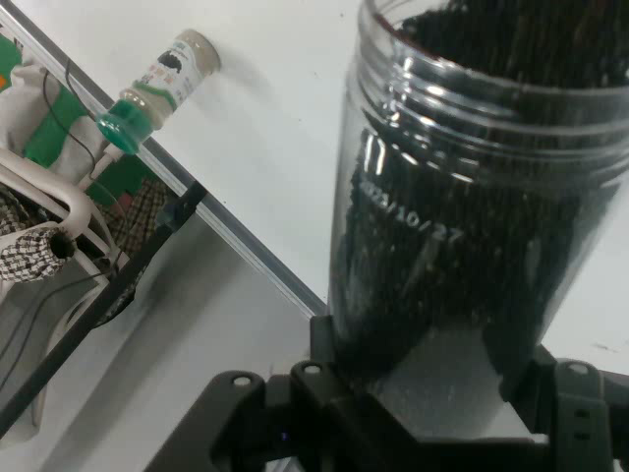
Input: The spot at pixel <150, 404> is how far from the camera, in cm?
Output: approximately 154.7 cm
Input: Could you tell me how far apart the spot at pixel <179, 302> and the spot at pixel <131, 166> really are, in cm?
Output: approximately 60.7 cm
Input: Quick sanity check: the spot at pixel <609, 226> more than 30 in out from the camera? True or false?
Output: false
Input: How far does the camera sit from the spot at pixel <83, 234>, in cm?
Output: approximately 161.9 cm
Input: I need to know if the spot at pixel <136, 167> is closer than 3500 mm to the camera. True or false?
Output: true
